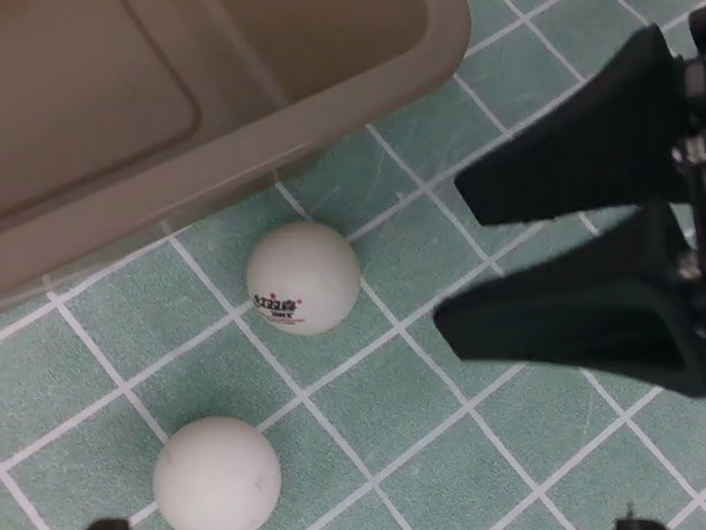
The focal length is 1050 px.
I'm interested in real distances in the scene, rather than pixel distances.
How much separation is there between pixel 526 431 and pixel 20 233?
7.71 inches

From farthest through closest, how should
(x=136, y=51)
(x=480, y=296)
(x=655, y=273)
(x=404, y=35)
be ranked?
(x=136, y=51) → (x=404, y=35) → (x=480, y=296) → (x=655, y=273)

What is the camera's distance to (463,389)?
0.379 metres

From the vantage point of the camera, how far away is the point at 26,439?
1.099 ft

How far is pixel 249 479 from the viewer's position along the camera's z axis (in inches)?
12.31

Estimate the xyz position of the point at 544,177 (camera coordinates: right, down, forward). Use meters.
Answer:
(0.056, -0.026, 0.309)

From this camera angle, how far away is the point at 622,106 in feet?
0.950

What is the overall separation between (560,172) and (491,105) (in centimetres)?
14.3

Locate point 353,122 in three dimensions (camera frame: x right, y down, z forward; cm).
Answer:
(0.0, -4.2, 31.0)

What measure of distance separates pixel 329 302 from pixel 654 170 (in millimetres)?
115

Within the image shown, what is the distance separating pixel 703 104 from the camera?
0.885ft

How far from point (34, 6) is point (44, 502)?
19.5cm

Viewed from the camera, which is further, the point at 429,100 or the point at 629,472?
the point at 429,100

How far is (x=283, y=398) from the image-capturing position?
361 millimetres

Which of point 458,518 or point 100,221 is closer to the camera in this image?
point 100,221

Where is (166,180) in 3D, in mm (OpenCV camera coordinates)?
(-50, -23, 285)

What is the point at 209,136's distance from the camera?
40.3cm

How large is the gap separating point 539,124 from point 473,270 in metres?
0.107

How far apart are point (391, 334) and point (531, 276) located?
0.125 m

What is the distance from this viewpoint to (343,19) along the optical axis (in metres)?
0.375

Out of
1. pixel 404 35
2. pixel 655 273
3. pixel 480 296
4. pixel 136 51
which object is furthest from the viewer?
pixel 136 51

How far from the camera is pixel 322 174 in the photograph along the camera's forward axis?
0.409 metres

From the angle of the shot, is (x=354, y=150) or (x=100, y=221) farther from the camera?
(x=354, y=150)
